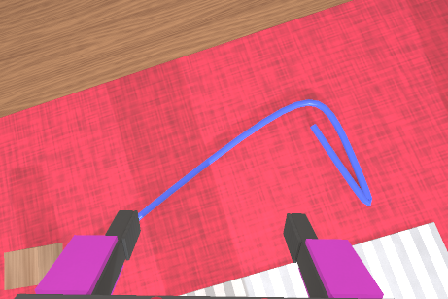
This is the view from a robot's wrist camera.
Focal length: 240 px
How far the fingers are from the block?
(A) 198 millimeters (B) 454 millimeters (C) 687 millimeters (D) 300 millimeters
(A) 198 millimeters
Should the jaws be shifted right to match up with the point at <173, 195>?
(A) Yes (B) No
(B) No
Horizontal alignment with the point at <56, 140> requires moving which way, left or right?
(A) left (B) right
(A) left
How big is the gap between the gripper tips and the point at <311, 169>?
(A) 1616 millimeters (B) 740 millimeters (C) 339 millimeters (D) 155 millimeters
(D) 155 millimeters
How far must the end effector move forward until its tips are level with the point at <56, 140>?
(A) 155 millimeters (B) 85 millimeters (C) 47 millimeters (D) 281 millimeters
(A) 155 millimeters
